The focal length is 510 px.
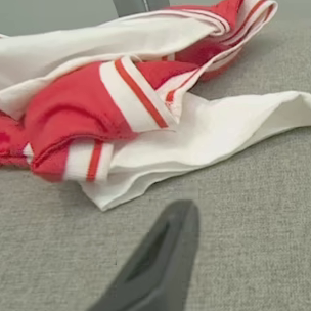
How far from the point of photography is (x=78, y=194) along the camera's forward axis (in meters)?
0.241

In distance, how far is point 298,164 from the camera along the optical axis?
0.224 meters

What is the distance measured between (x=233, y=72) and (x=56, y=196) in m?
0.126

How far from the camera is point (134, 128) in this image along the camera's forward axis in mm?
224

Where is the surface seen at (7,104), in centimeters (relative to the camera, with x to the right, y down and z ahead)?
(-6.7, -2.3, 25.8)

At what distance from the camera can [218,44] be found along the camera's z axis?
0.289 meters

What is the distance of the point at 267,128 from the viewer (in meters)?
0.238

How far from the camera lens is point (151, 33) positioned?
268 mm

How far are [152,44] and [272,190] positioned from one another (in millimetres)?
103

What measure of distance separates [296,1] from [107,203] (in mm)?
455

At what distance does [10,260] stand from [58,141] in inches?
2.03

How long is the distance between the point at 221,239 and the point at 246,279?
2.3 centimetres

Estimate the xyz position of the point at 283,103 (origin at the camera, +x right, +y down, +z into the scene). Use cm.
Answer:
(5.9, -2.4, 23.0)

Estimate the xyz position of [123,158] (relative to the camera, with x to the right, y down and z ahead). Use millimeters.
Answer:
(-13, 1, 228)

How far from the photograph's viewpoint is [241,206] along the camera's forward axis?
0.212 metres

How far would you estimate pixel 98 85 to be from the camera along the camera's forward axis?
0.757 feet

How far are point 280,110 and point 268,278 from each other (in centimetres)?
8.7

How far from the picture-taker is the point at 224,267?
189 mm
